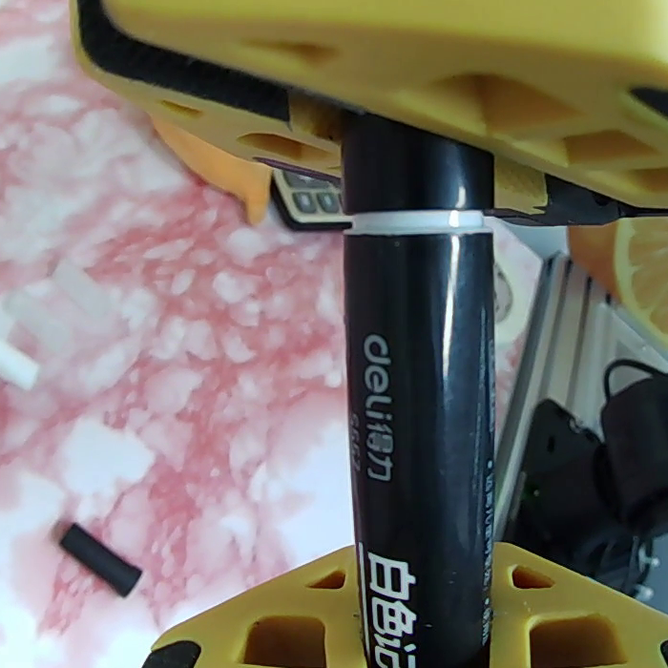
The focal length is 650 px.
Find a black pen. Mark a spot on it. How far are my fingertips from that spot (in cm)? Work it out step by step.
Where the fingertips would meet: at (391, 550), depth ≈ 9.2 cm
Black pen: at (416, 371), depth ≈ 5.5 cm
Forward = object depth − fingertip depth = 5.5 − 9.2 = -3.7 cm
Right of the fingertips ≈ 0.4 cm
Down from the fingertips ≈ -3.6 cm
Straight-line distance = √(forward² + right² + down²) = √((-3.7)² + 0.4² + (-3.6)²) = 5.2 cm
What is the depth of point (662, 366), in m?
0.659
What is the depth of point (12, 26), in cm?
37.2
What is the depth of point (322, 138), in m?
0.063
